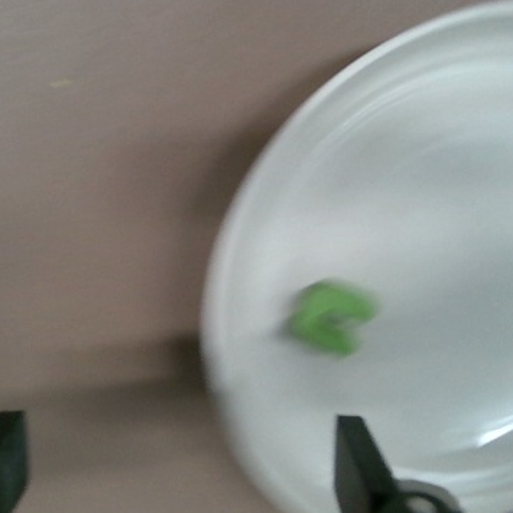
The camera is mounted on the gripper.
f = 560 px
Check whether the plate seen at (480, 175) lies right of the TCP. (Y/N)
Y

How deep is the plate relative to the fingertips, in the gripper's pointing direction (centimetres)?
3.6

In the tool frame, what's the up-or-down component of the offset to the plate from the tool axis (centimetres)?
up 7.4

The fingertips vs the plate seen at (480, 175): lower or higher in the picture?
lower

